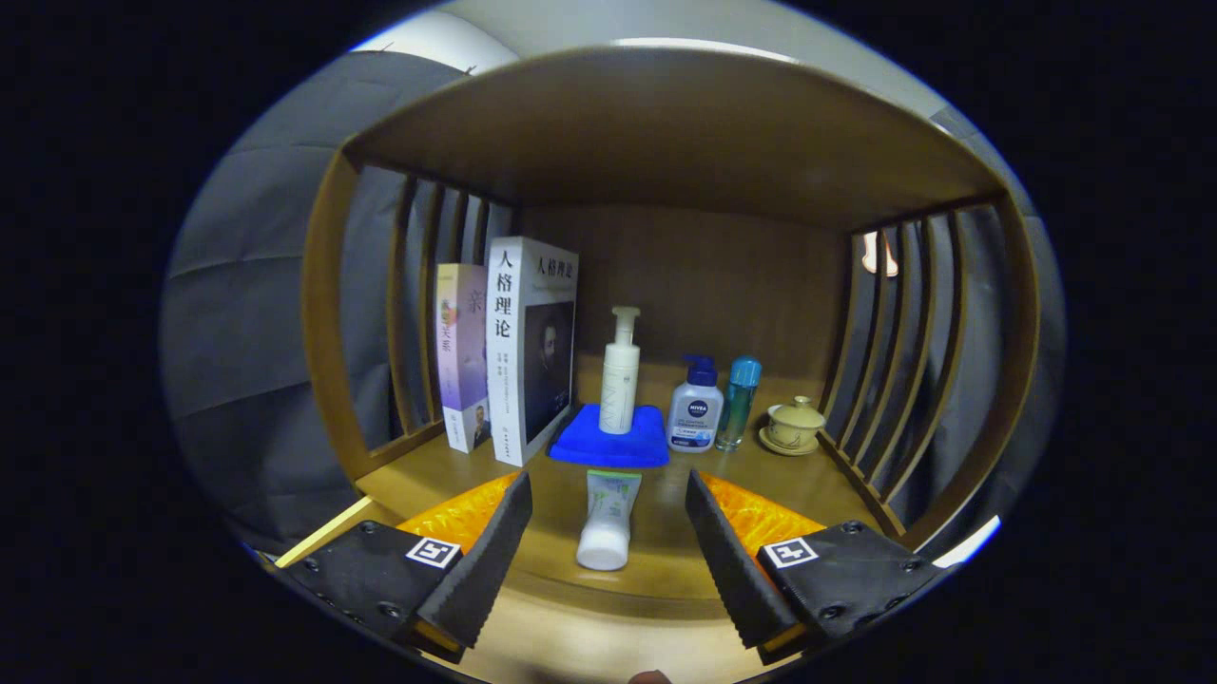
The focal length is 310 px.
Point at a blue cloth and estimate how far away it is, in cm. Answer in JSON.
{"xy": [609, 439], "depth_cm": 35.4}
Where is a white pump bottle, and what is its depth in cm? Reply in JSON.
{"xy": [618, 372], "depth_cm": 36.7}
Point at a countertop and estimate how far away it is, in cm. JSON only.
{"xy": [818, 481], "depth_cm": 29.0}
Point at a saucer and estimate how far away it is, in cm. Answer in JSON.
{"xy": [789, 448], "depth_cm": 34.7}
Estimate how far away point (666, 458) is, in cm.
33.1
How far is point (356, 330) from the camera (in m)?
0.58
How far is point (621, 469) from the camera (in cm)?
32.5
